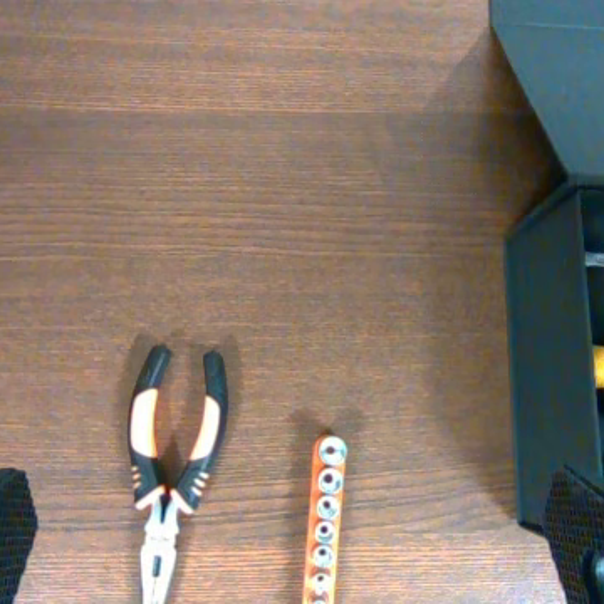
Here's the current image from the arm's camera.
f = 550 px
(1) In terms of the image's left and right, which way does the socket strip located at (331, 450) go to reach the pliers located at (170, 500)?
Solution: Left
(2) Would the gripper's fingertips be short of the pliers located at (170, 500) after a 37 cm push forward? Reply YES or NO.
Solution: NO
